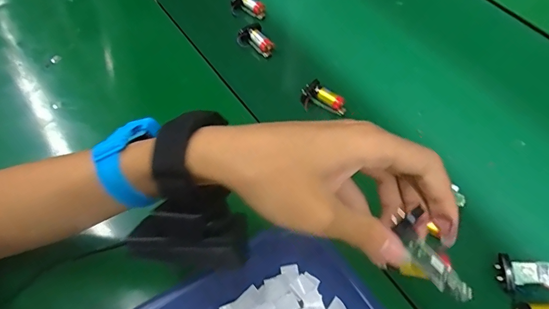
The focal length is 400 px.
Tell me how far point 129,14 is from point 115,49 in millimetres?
67

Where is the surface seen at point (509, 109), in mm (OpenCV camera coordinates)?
(299, -57, 528)

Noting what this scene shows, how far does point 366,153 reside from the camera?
216 millimetres

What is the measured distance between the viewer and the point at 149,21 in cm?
70.0

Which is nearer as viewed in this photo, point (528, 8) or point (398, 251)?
point (398, 251)

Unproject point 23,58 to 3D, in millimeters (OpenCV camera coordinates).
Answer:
(-317, -121, 495)

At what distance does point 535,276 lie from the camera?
1.151 feet

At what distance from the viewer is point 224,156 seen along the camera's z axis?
0.710ft

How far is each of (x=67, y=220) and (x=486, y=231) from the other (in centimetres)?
38.4

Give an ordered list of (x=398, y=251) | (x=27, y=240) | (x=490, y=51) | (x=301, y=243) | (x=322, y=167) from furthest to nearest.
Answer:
(x=490, y=51)
(x=301, y=243)
(x=27, y=240)
(x=398, y=251)
(x=322, y=167)

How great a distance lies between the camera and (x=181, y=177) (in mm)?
226

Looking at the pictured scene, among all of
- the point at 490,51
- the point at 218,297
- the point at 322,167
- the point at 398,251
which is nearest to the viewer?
the point at 322,167

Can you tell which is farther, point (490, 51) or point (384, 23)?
point (384, 23)

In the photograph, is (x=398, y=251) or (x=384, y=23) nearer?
(x=398, y=251)

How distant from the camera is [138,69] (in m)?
0.742

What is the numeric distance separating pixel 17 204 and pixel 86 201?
0.159ft

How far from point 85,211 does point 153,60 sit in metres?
0.517

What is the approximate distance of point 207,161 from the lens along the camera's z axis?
220mm

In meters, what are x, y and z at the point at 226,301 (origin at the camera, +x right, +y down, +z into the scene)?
(-0.041, 0.123, 0.340)

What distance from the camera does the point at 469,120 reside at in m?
0.534

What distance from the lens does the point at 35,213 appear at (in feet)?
0.928

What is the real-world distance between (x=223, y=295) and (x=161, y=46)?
0.540 metres

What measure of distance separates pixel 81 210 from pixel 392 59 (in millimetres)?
475
